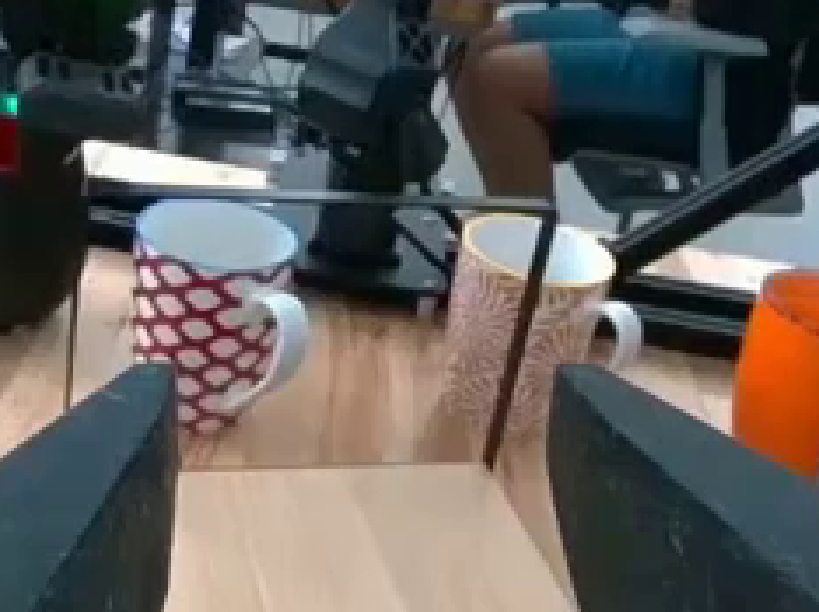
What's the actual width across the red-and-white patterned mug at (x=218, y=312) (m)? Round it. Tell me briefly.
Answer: It measures about 0.09 metres.
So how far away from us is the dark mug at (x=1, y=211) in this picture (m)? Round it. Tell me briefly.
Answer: Around 0.62 metres.
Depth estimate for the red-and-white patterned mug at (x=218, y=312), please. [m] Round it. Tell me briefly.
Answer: Somewhere near 0.57 metres.
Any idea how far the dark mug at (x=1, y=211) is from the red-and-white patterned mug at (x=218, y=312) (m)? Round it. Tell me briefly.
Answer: About 0.14 metres, straight-line.
